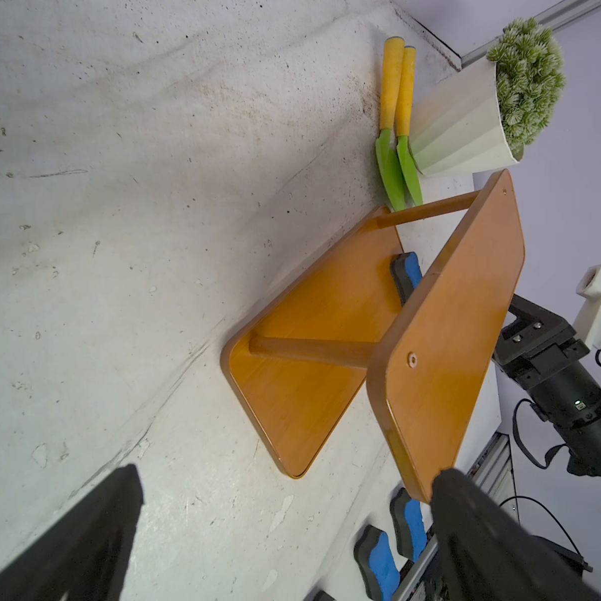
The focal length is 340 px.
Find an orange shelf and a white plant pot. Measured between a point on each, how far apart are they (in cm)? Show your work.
Orange shelf: at (453, 333), depth ≈ 21.6 cm
White plant pot: at (459, 130), depth ≈ 43.9 cm
Offset in the image plane ≈ 25.2 cm
Depth offset = 43.9 - 21.6 = 22.3 cm
Straight-line distance = sqrt(offset in the image plane^2 + depth offset^2) = sqrt(25.2^2 + 22.3^2) = 33.7 cm
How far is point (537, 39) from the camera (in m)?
0.395
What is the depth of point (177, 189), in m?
0.248
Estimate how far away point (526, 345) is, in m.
0.327
